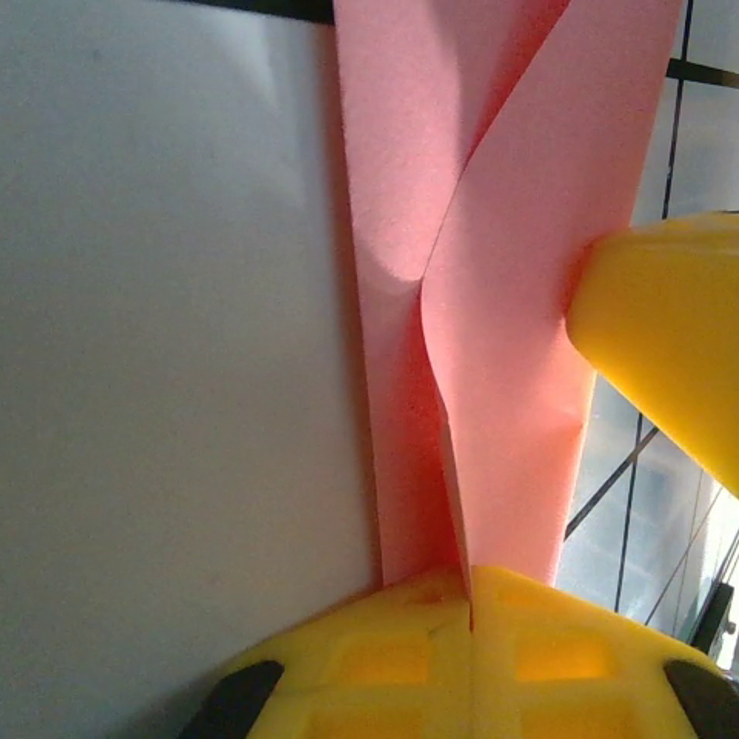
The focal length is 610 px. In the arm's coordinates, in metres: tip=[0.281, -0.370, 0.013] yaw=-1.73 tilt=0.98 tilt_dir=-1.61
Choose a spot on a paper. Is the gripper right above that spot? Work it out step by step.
Paper: at (499, 116)
Where the gripper would land: (432, 580)
Gap right in the image ~ 0.008 m
Gap up in the image ~ 0.068 m
Image right, in the arm's axes = (cos(yaw), sin(yaw)) = (cos(-1.73), sin(-1.73)) = (-0.159, -0.987)
Image up, in the arm's axes = (-sin(yaw), cos(yaw)) = (0.987, -0.159)
Move = gap right * image right + gap up * image up = 0.008 * (-0.159, -0.987) + 0.068 * (0.987, -0.159) = (0.066, -0.019) m
Target = tip + move = (0.281, -0.370) + (0.066, -0.019) = (0.347, -0.389) m
Length of the move = sqrt(0.066**2 + (-0.019)**2) = 0.069 m
Lined up (within 0.02 m)? 0.069 >= 0.02, so no
